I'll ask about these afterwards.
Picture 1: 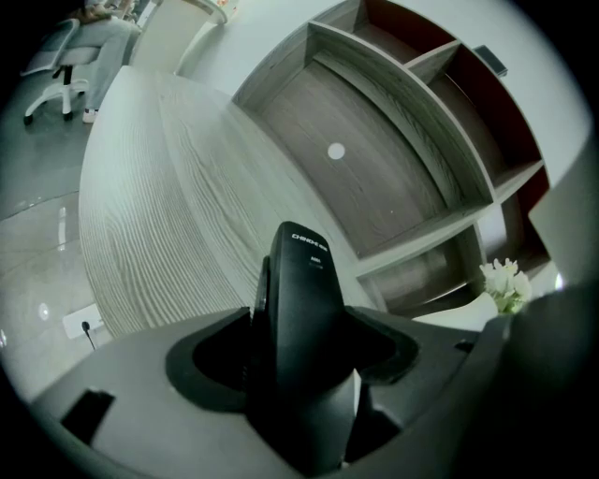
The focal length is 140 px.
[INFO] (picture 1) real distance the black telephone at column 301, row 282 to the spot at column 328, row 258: 3.0 cm
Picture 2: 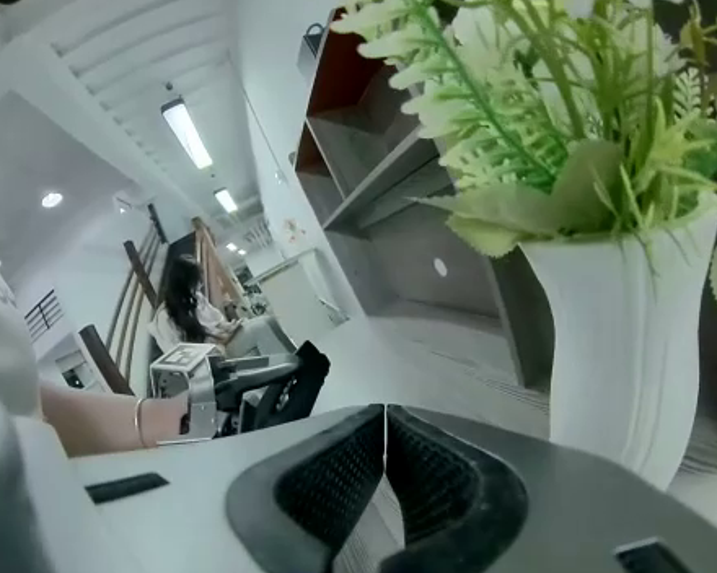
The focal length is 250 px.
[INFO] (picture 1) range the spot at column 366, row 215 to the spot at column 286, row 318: 38.2 cm
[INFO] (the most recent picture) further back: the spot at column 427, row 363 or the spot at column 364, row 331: the spot at column 364, row 331
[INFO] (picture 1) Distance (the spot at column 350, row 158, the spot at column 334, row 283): 38.1 cm
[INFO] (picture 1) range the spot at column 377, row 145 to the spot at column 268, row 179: 31.2 cm
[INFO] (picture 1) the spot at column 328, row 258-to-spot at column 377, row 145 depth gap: 20.4 cm
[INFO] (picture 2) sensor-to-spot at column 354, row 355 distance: 60.9 cm
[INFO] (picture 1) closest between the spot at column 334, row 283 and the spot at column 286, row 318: the spot at column 286, row 318
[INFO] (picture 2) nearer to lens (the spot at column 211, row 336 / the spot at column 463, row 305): the spot at column 463, row 305
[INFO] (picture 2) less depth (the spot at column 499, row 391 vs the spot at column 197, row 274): the spot at column 499, row 391
